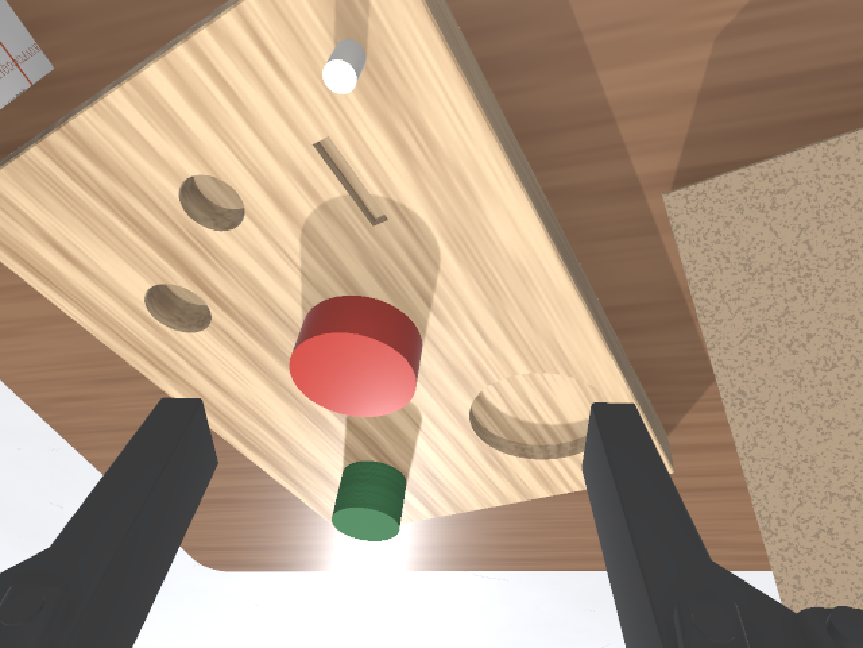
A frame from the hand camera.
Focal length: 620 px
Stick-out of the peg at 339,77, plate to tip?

0.01 m

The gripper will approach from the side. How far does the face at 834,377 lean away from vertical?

45 deg

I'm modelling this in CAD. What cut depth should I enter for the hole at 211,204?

0.01 m

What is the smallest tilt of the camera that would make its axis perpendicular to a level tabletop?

45 deg

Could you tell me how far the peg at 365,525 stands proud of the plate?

0.02 m

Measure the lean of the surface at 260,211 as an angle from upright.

90 deg

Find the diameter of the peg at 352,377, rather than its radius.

0.04 m

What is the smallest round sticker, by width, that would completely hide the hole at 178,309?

0.02 m

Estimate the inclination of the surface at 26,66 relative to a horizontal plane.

90 deg

